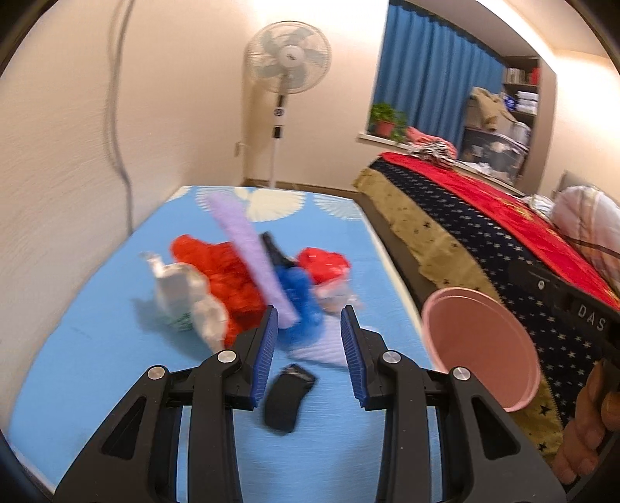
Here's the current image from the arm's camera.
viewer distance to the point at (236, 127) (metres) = 1.11
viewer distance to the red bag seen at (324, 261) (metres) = 0.34
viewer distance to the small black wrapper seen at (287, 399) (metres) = 0.16
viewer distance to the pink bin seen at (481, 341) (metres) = 0.37
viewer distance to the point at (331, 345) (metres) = 0.23
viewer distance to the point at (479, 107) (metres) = 1.58
